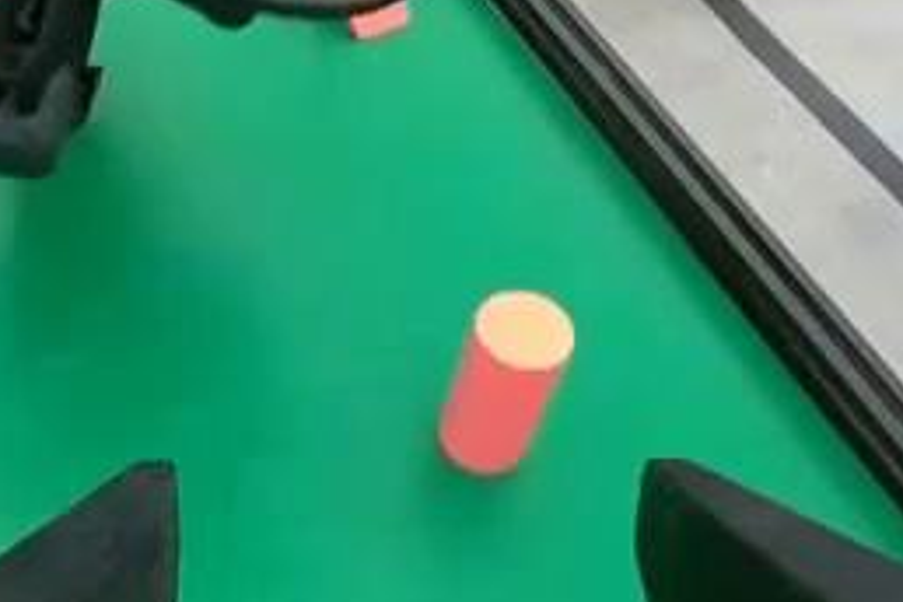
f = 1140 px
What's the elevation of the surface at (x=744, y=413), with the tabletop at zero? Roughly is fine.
0 millimetres
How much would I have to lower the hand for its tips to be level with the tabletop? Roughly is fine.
217 millimetres
